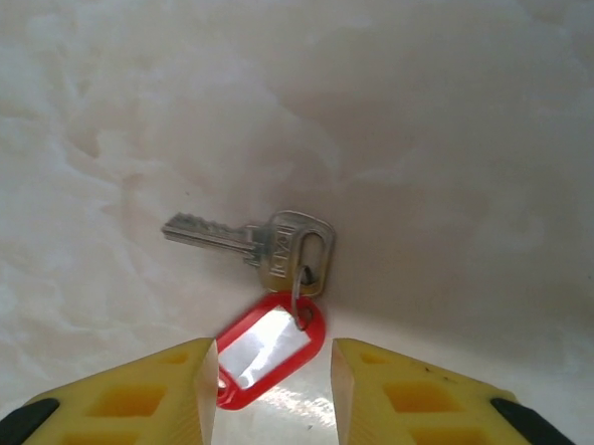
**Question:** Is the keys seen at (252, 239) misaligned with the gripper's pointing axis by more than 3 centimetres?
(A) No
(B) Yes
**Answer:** (A) No

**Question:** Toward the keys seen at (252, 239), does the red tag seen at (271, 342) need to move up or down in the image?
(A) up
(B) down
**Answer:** (A) up

